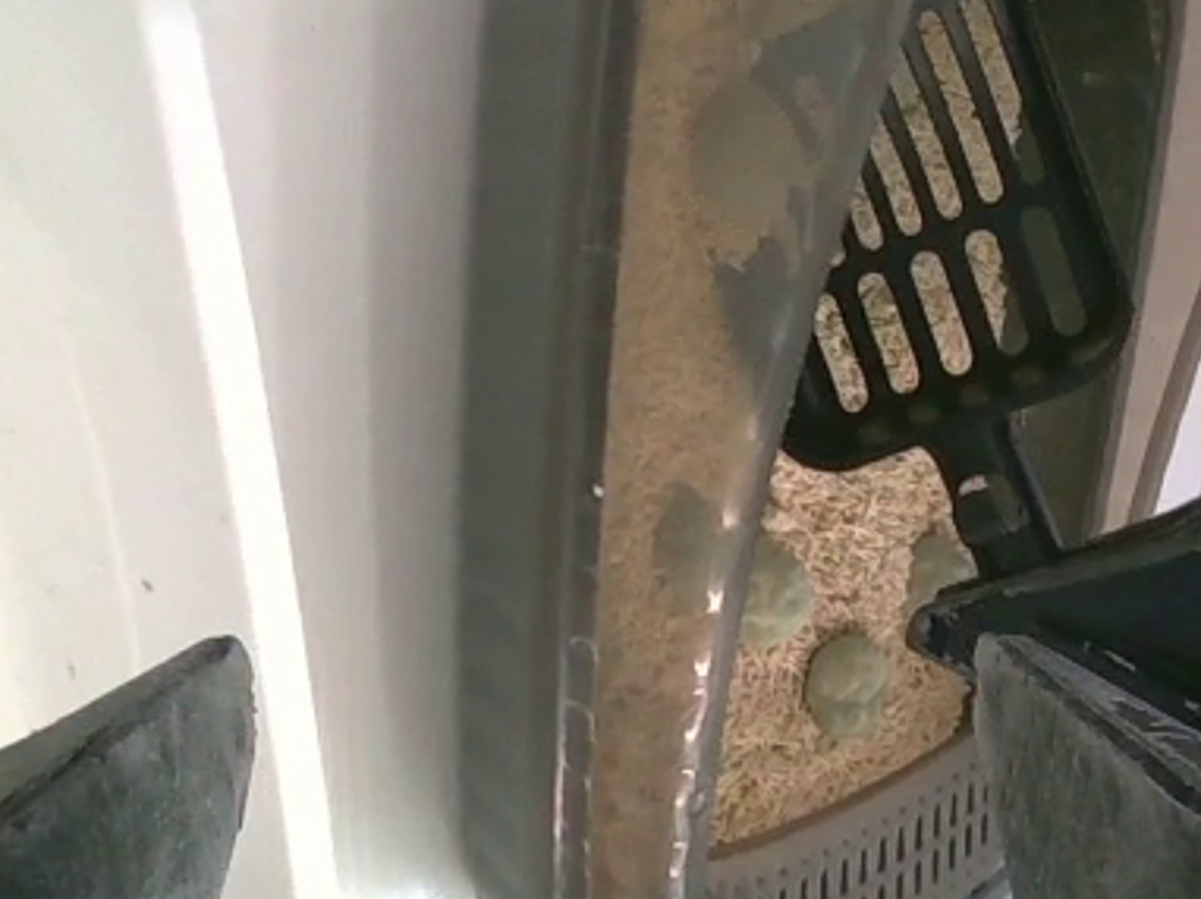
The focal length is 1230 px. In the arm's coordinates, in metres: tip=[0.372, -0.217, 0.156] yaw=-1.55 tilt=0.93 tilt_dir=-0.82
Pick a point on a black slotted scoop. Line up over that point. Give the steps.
Black slotted scoop: at (979, 284)
Going straight down, the gripper lands at: (121, 457)
Gap right in the image ≈ 0.188 m
Gap up in the image ≈ 0.022 m
Image right, in the arm's axes = (cos(yaw), sin(yaw)) = (cos(-1.55), sin(-1.55)) = (0.021, -1.000)
Image up, in the arm's axes = (-sin(yaw), cos(yaw)) = (1.000, 0.021)
Move = gap right × image right + gap up × image up = 0.188 × (0.021, -1.000) + 0.022 × (1.000, 0.021) = (0.026, -0.188) m
Target = tip + move = (0.372, -0.217) + (0.026, -0.188) = (0.398, -0.405) m
Length of the move = √(0.026² + (-0.188)²) = 0.190 m
Lined up already (within 0.02 m)? 0.190 ≥ 0.02, so no
